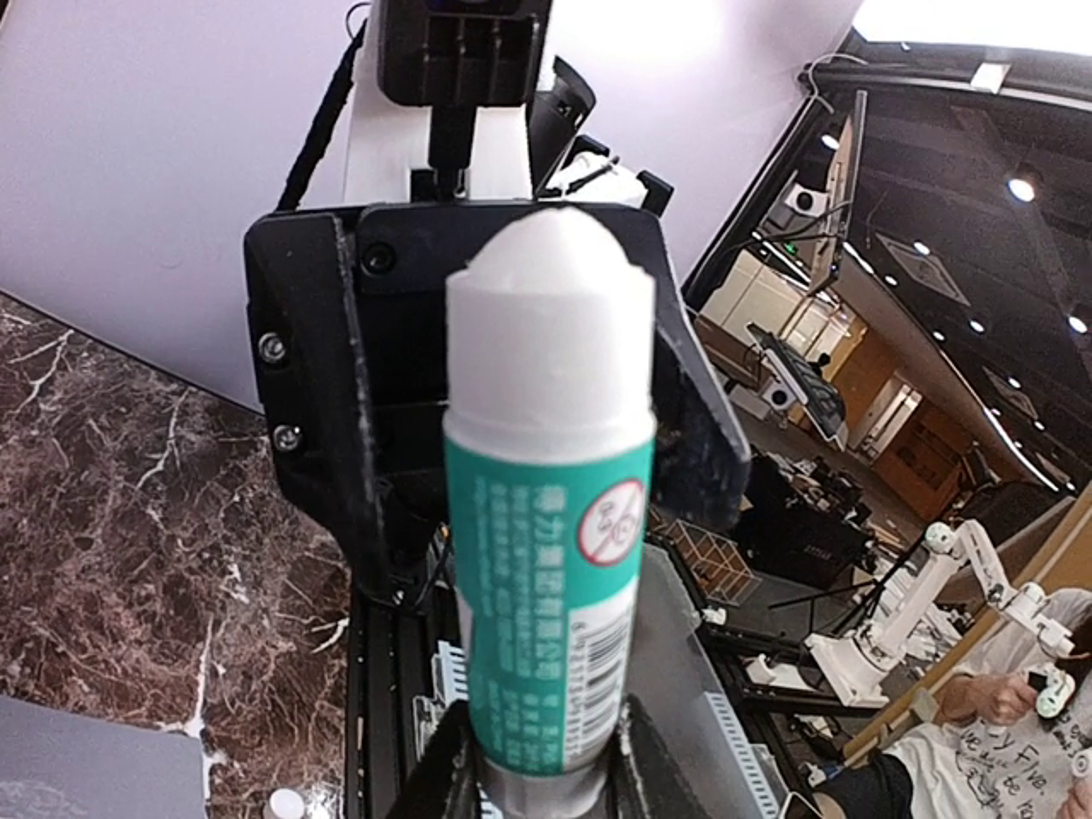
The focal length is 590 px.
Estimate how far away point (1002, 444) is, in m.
4.400
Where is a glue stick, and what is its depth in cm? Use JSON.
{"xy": [548, 422], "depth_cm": 5.4}
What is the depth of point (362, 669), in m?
0.449
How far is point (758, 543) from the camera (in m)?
3.294
